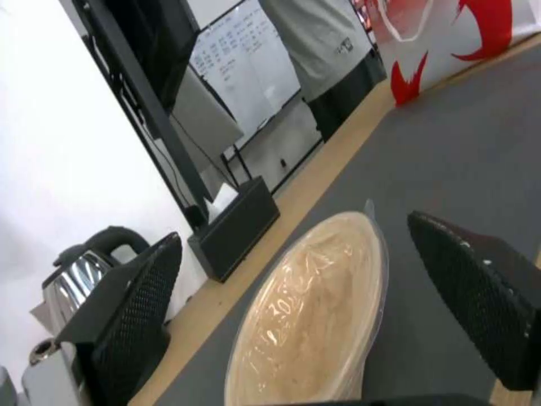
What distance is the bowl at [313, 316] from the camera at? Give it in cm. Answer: Estimated at 28 cm.
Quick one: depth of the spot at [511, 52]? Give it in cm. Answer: I'd estimate 51 cm.
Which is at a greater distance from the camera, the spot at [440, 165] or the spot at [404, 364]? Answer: The spot at [440, 165] is deeper.
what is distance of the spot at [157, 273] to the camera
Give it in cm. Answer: 10 cm from the camera.
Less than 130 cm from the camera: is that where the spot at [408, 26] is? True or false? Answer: true
